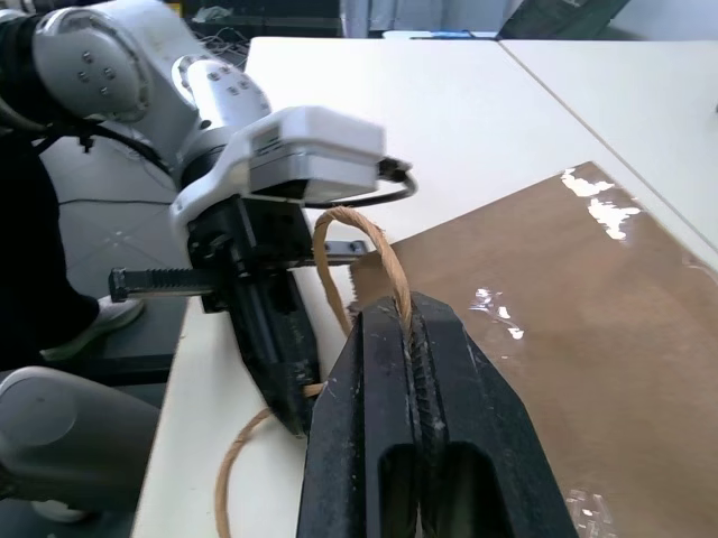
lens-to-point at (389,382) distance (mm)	66
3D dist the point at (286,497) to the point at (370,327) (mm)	142
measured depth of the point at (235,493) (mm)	187
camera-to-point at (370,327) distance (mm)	78
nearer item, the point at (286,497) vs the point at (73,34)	point at (286,497)
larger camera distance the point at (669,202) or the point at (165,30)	point at (669,202)
